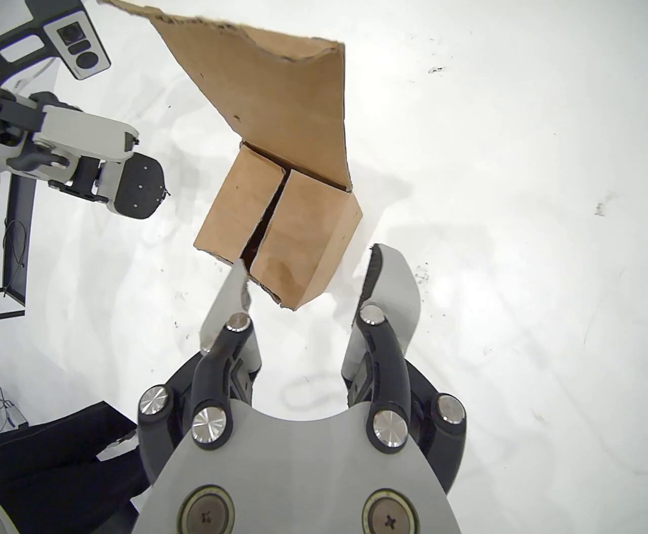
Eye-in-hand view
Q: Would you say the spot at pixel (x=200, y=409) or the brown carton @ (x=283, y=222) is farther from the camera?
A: brown carton @ (x=283, y=222)
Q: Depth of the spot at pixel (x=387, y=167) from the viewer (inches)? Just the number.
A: 7.9
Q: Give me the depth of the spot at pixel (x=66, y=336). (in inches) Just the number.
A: 14.0
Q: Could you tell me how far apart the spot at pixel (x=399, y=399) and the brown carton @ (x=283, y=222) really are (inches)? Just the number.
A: 4.3
